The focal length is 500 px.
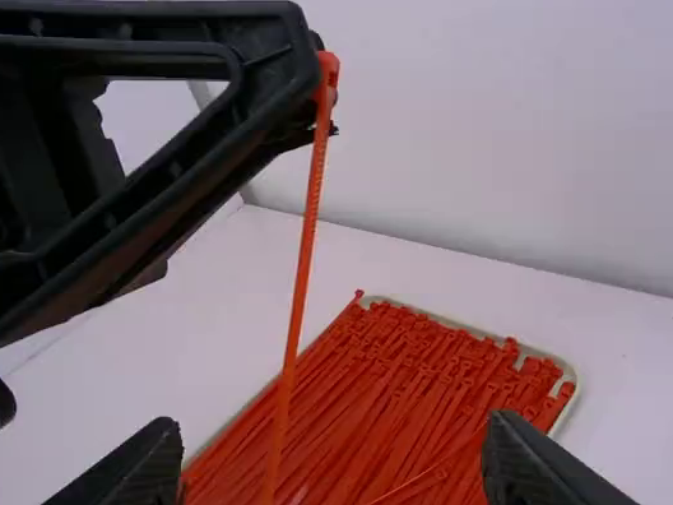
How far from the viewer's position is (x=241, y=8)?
0.09m

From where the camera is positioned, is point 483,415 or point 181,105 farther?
point 181,105

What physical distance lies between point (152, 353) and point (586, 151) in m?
0.56

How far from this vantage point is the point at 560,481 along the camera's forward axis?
6.5 centimetres

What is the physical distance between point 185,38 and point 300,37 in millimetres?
22

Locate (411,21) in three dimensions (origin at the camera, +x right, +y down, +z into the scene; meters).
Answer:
(0.078, -0.242, 0.524)

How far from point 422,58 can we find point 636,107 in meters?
0.22

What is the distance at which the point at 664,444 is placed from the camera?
1.199 ft

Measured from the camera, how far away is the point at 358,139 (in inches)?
26.65

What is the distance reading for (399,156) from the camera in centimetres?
64.4

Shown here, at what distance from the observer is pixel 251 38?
3.50 inches

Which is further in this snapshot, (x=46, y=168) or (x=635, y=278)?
(x=635, y=278)

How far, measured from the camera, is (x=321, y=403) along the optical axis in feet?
1.58

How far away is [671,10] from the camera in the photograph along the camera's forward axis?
372mm

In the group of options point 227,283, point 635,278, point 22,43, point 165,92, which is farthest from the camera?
point 165,92

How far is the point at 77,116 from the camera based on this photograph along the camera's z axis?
0.376 ft

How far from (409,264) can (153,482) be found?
0.58m

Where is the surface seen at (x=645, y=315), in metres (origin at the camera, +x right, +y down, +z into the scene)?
(0.289, 0.059, 0.467)

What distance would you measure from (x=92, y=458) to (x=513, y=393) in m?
0.43

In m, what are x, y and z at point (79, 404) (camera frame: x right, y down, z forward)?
(-0.317, 0.188, 0.606)

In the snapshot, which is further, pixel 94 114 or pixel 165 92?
pixel 165 92

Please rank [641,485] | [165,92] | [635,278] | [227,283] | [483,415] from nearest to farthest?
1. [641,485]
2. [483,415]
3. [635,278]
4. [227,283]
5. [165,92]

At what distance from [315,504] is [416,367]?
0.16 meters
